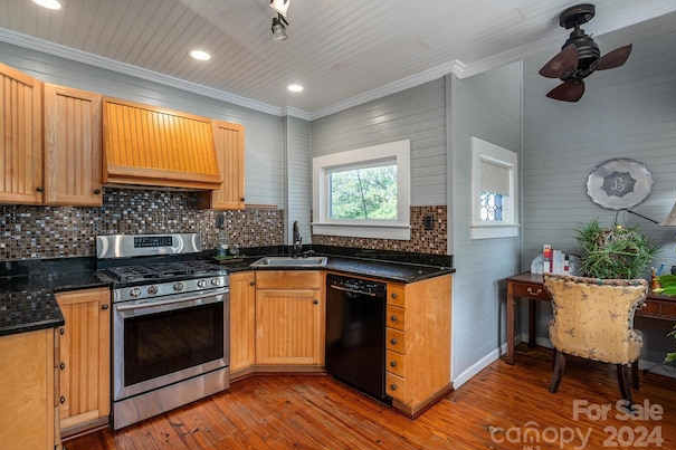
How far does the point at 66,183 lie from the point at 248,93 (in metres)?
1.76

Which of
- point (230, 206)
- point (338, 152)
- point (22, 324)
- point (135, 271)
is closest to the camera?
point (22, 324)

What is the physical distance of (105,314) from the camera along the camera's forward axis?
2.14 meters

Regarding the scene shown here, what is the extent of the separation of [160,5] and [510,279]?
3452mm

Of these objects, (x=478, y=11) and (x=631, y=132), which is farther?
(x=631, y=132)

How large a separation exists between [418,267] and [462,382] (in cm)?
104

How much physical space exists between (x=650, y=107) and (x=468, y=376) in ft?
9.49

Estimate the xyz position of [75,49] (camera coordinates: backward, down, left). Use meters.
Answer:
(-2.44, -1.29, 1.93)

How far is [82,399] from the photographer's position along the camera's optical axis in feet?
6.79

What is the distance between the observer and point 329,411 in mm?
2412

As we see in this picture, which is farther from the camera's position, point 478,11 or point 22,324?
point 478,11

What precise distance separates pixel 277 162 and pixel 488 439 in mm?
3113

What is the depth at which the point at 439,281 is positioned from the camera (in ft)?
8.63

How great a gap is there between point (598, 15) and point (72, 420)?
4.06 metres

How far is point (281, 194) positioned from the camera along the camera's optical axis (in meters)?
3.82

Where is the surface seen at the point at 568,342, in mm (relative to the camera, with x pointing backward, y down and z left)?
(-2646, 912, -1786)

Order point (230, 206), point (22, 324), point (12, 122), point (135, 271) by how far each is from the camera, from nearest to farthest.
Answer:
point (22, 324) < point (12, 122) < point (135, 271) < point (230, 206)

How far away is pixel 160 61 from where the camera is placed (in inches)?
104

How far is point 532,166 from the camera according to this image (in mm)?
3759

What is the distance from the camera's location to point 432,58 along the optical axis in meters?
2.62

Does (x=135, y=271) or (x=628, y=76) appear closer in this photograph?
(x=135, y=271)

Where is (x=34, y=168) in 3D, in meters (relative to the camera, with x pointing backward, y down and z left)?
(-2.13, -0.37, 1.96)

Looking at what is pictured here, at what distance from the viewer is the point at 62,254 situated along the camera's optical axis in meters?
2.45
